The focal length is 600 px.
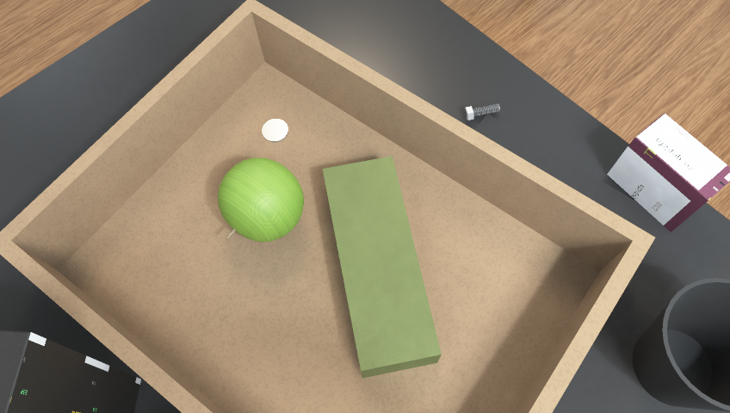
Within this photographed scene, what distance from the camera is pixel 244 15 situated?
0.54 m

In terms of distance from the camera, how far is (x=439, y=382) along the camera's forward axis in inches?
18.63

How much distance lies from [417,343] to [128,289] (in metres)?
0.25

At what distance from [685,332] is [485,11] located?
4.381 feet

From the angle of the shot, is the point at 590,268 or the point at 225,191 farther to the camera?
the point at 590,268

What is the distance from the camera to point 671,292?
50.3cm

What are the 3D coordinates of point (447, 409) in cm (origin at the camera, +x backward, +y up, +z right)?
(-46.5, -15.7, 6.4)

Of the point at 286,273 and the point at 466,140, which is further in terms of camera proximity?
the point at 286,273

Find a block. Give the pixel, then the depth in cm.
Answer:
(380, 268), 47.6 cm

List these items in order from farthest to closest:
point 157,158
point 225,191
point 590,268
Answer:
point 157,158, point 590,268, point 225,191

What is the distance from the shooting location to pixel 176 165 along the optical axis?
560 millimetres

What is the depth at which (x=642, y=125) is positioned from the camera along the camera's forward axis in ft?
4.89

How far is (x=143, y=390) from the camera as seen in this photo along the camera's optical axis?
48.0 cm

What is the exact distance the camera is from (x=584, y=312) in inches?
17.50

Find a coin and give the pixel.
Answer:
(275, 130)

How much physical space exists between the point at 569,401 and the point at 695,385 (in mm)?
99

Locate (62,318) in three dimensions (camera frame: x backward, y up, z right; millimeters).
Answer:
(-505, -95, -255)

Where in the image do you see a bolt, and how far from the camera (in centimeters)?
[479,111], 57.2 centimeters

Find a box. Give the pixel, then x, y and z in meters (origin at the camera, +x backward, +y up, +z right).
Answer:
(669, 172), at (-0.481, 0.027, 0.244)

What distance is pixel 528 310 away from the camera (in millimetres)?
496

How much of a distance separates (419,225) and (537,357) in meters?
0.15
